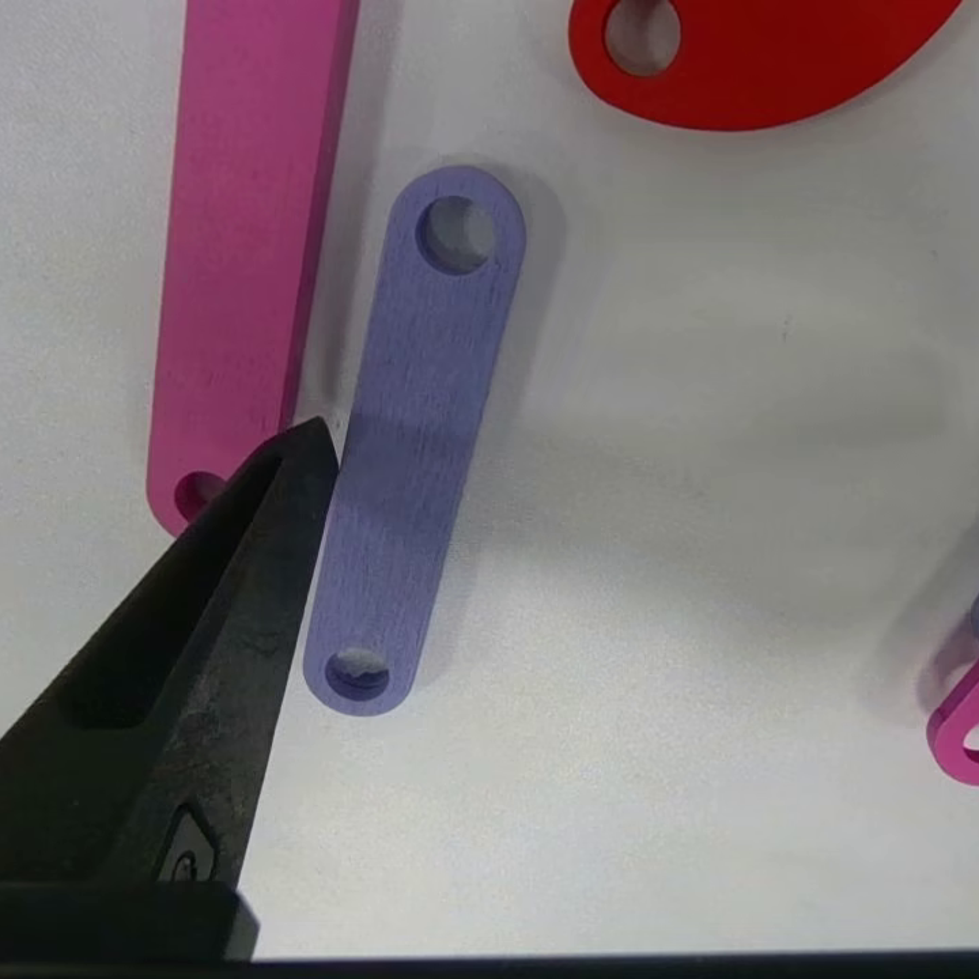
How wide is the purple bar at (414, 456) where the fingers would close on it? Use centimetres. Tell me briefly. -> Side to side, the width of the purple bar at (414, 456) is about 1.8 cm.
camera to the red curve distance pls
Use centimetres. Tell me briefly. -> Measured from the camera, the red curve is 10.7 cm away.
